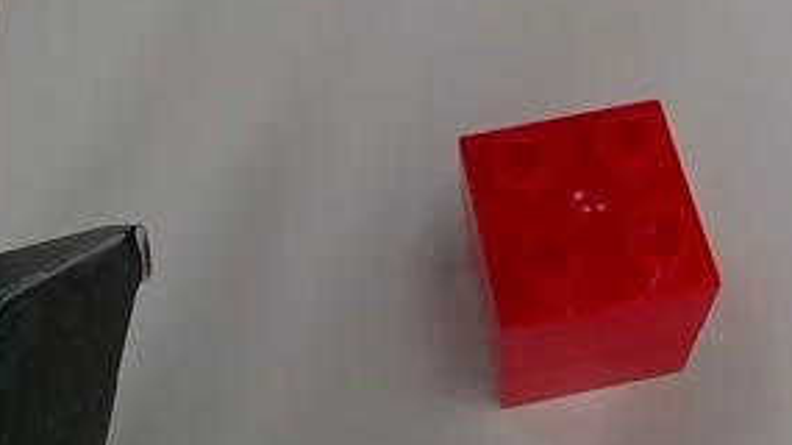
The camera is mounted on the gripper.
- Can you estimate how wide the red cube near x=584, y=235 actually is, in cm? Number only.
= 3.0
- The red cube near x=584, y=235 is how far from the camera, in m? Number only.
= 0.148
